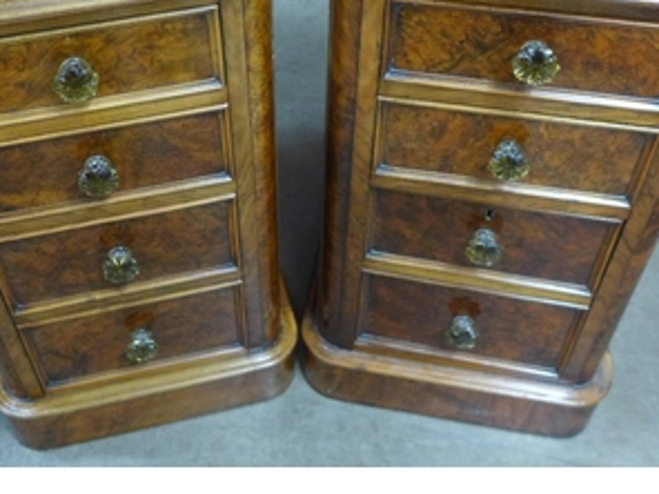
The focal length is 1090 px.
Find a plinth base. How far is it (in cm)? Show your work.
Location: (453, 388)
Edges: (303, 366), (593, 410)
Apparent size = √((593 - 303)² + (410 - 366)²) = 293 px
Actual size ≈ 34.3 cm
Depth = focal length × actual size / apparent size = 1090 × 34.3 / 293 = 127.6 cm
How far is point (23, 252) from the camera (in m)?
1.10
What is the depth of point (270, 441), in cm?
129.0
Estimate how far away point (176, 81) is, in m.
1.01
